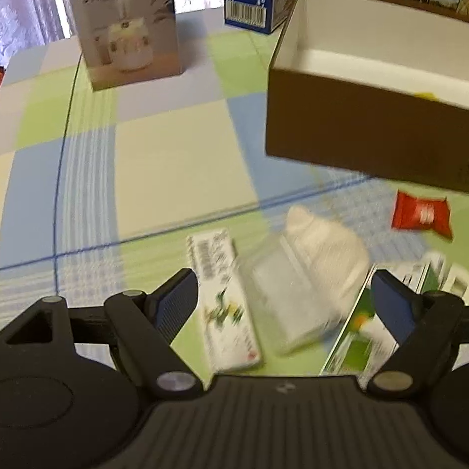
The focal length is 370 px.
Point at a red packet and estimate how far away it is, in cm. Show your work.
Pixel: (412, 212)
Edges: (422, 230), (428, 198)
Span in pixels = sqrt((428 - 422)^2 + (230 - 198)^2) = 33 px
Real span: about 3.3 cm
Depth = focal length * real span / span in pixels = 370 * 3.3 / 33 = 37.0 cm
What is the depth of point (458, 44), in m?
0.492
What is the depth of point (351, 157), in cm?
38.9
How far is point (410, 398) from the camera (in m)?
0.057
